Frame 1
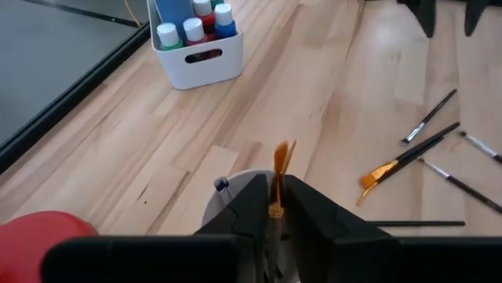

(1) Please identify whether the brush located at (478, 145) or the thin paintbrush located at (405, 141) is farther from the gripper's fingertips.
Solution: brush
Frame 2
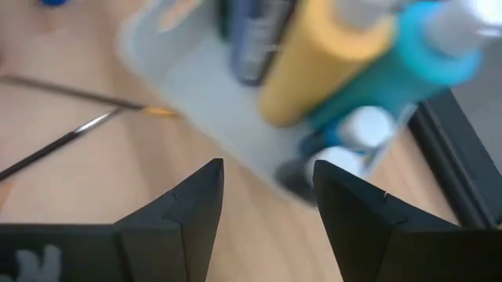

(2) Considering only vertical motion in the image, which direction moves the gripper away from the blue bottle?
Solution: down
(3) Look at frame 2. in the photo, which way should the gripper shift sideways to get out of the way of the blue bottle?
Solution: left
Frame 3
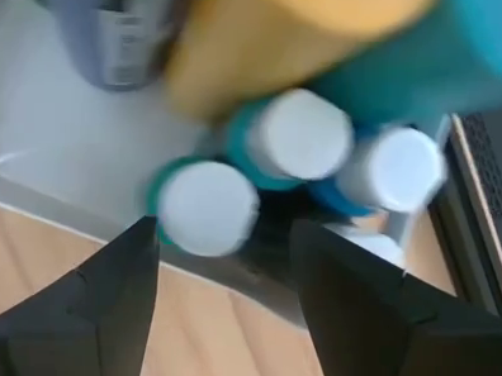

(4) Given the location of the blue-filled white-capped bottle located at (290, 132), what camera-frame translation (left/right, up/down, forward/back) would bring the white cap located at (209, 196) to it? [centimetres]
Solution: right by 2.4 / up by 1.9 / forward by 0.8
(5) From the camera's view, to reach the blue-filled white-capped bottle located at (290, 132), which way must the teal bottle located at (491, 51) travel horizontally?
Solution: left
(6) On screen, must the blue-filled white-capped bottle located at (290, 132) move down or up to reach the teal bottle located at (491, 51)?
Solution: up
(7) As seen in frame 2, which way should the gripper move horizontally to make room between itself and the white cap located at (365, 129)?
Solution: left
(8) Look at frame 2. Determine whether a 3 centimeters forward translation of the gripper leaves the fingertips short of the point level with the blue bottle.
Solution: Yes.
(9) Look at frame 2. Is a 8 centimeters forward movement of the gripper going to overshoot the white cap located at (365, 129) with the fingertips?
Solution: Yes.
